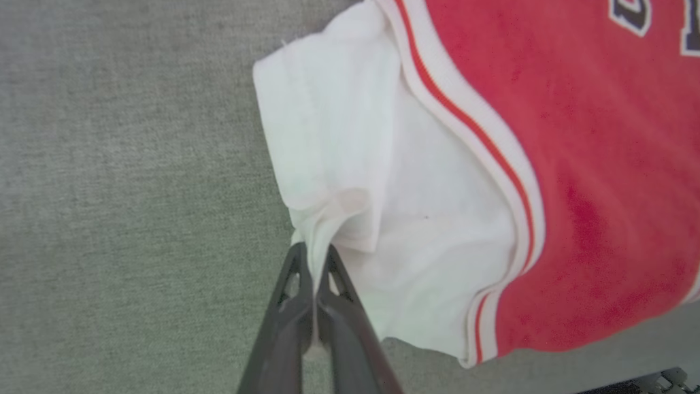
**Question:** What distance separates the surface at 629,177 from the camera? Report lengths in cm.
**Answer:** It's about 14.0 cm away.

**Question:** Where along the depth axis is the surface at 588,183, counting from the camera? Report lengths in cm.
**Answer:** 13.6 cm.

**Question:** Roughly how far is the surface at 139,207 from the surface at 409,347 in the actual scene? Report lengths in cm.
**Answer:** My estimate is 12.1 cm.

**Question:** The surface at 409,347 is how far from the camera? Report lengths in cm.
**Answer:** Its depth is about 14.5 cm.

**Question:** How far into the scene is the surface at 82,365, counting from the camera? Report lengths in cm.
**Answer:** Around 11.3 cm.

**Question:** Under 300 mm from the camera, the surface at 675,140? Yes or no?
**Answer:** yes

